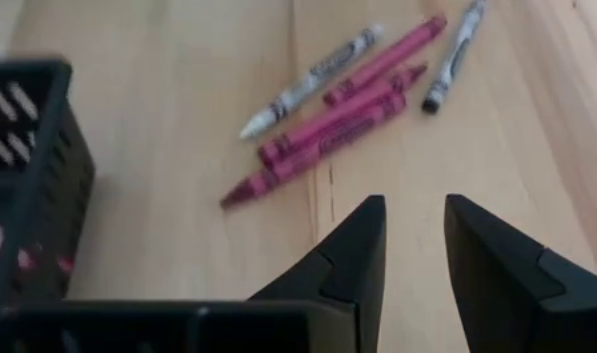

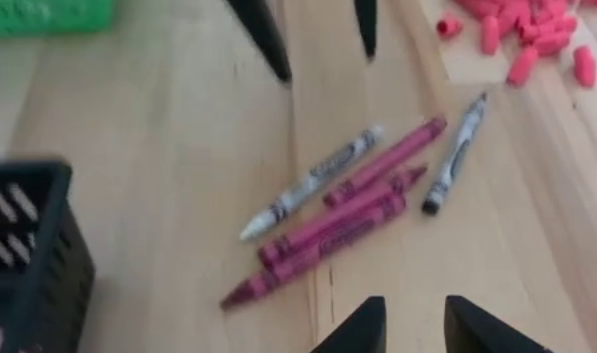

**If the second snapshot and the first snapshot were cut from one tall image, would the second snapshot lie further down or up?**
Up

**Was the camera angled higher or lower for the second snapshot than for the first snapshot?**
Higher

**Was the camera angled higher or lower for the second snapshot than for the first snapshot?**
Higher

